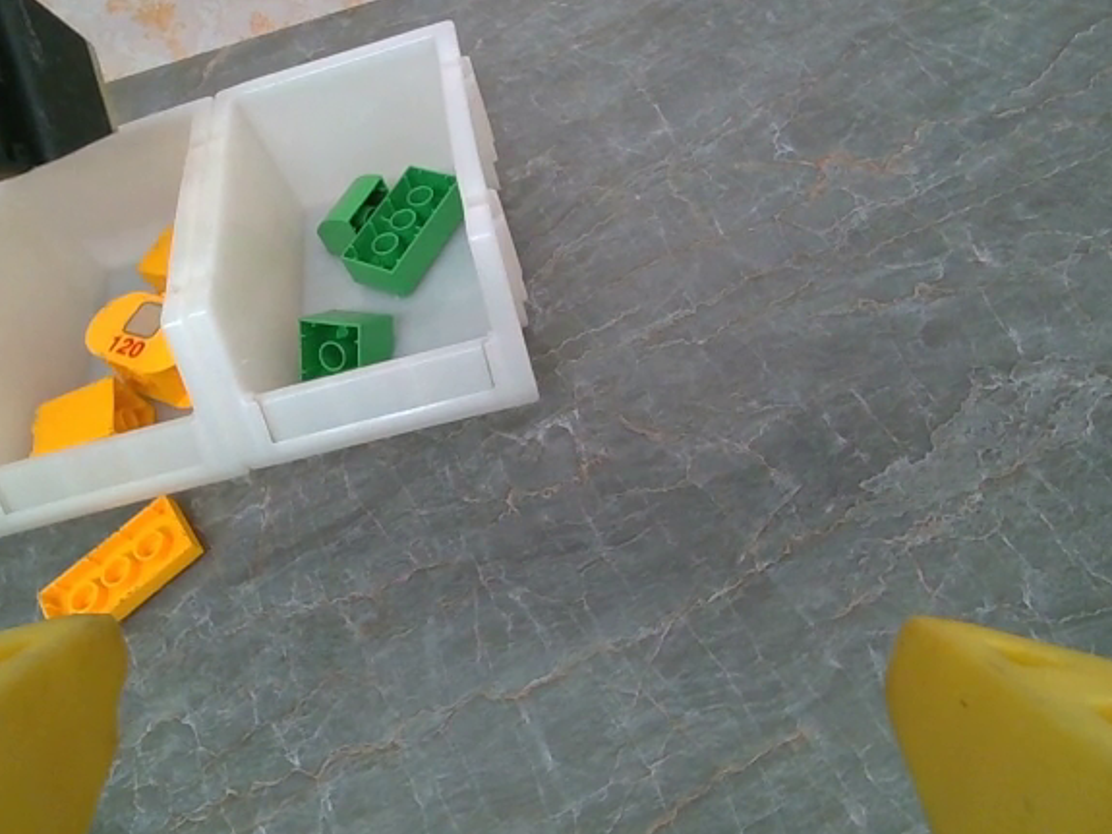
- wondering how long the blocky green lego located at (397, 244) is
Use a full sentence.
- From one end to the other, the blocky green lego located at (397, 244) is roughly 7 cm.
